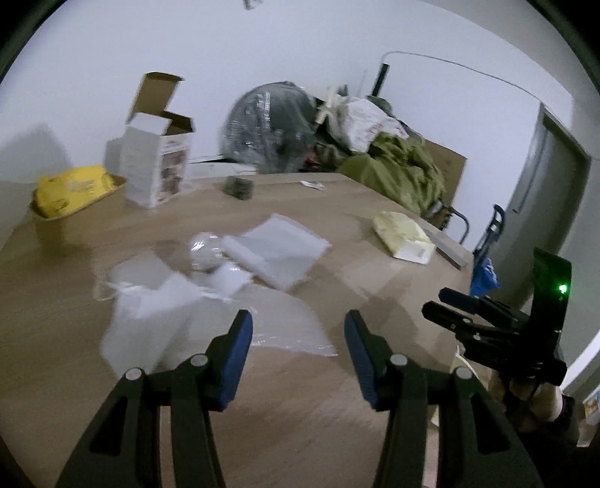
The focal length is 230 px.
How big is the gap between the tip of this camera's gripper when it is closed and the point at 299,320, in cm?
10.9

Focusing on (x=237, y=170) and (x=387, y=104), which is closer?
(x=237, y=170)

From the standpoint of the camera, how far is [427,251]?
41.0 centimetres

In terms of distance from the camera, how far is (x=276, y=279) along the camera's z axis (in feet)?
0.875

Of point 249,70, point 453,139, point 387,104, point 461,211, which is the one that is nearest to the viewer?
point 249,70

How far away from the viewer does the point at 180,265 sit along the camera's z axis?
24.7cm

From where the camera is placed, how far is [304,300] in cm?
26.2

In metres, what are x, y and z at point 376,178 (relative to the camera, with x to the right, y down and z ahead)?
(0.304, -0.296, 0.804)

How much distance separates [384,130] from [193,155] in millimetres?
888

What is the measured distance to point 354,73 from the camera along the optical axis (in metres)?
1.288

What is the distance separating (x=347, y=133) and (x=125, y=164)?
86.6 cm

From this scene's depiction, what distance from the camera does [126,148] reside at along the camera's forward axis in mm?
268

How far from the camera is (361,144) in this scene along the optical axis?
905mm

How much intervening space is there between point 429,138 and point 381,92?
0.611m

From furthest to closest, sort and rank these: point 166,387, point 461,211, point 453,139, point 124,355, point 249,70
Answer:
point 461,211 > point 453,139 > point 249,70 > point 124,355 > point 166,387

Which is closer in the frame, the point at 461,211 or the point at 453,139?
the point at 453,139

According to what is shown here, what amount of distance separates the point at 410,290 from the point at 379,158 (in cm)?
76.6

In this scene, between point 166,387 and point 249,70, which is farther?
point 249,70

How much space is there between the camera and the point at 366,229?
1.587ft

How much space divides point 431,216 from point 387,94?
1.593 metres

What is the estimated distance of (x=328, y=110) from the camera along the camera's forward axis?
2.749 feet

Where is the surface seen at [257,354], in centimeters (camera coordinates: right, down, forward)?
(-3.4, 8.7, 18.8)

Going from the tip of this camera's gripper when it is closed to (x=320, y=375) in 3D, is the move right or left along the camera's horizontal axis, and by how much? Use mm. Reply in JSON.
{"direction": "right", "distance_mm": 21}

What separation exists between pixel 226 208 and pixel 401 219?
344 millimetres

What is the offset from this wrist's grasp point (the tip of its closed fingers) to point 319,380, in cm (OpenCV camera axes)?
(2.1, 7.5, 5.1)

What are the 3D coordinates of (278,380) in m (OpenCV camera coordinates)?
(-0.015, 0.104, 0.172)

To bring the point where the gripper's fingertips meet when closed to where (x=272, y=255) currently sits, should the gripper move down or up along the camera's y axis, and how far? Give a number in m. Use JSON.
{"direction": "up", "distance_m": 0.036}
